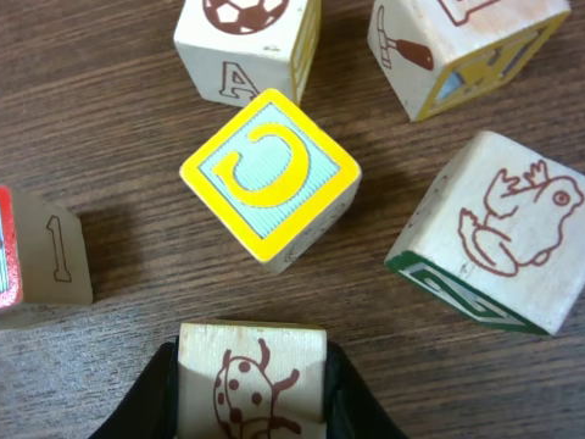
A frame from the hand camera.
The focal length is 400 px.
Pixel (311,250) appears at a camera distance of 4.4 inches.
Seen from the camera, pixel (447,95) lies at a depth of 4.2 inches.
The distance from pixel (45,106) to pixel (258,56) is 3.3 inches.
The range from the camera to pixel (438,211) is 3.2 inches.
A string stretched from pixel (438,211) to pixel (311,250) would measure 1.5 inches.
